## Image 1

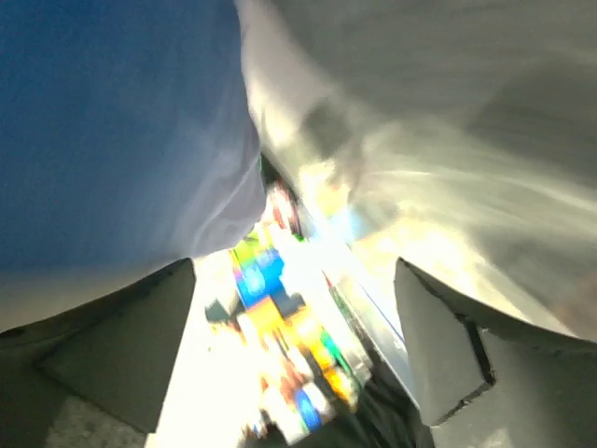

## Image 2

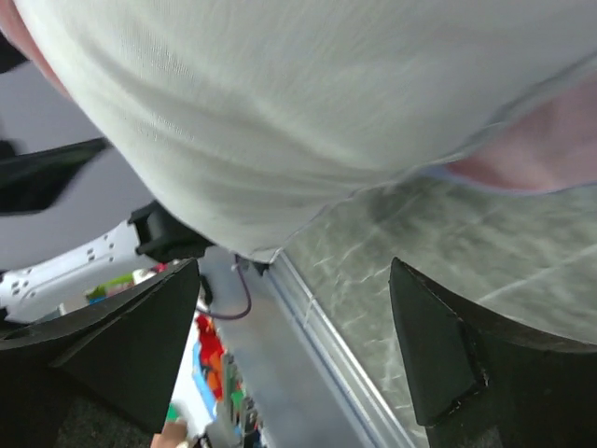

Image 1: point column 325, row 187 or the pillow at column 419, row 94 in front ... The pillow at column 419, row 94.
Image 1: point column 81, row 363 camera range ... 76 millimeters.
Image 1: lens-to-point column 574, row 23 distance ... 62 millimeters.
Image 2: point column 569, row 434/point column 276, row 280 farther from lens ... Point column 276, row 280.
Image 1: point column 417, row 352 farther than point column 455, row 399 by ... 30 millimeters.
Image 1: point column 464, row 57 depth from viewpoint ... 90 millimeters.
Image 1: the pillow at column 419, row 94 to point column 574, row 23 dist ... 56 millimeters.
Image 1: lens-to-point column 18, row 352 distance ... 60 millimeters.
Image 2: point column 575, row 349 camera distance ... 62 millimeters.
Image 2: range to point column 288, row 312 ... 508 millimeters.
